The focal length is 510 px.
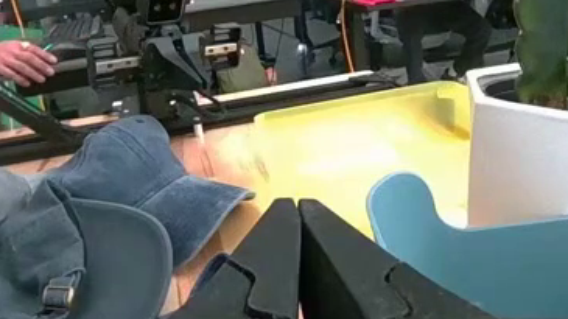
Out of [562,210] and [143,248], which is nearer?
[562,210]

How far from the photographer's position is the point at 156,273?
0.377m

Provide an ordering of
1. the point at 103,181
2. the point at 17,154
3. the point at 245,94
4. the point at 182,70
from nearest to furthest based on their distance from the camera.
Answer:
the point at 103,181, the point at 182,70, the point at 17,154, the point at 245,94

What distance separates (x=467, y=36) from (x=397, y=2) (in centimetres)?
65.9

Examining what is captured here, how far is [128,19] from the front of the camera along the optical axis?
570mm

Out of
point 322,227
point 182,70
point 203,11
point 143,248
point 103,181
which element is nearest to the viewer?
point 322,227

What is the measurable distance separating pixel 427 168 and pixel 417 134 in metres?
0.089

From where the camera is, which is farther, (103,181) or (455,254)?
(103,181)

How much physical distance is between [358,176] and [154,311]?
0.293 meters

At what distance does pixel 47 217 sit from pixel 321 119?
351 mm

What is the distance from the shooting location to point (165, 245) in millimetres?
385

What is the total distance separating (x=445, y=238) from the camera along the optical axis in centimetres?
30.7

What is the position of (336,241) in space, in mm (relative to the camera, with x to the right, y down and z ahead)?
(8, 13, 83)

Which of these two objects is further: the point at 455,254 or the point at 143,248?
the point at 143,248

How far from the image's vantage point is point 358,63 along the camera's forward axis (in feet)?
10.765

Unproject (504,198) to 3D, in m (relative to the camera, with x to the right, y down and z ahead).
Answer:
(0.147, 0.026, 0.347)

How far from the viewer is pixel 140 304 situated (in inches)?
14.30

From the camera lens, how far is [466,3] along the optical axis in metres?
2.890

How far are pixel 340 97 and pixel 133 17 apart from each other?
1.287 feet

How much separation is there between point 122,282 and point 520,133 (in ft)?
0.966

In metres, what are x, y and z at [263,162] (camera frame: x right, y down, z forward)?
(-0.026, 0.003, 0.624)

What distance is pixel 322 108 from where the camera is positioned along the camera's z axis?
638 mm

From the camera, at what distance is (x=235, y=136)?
74.1 cm
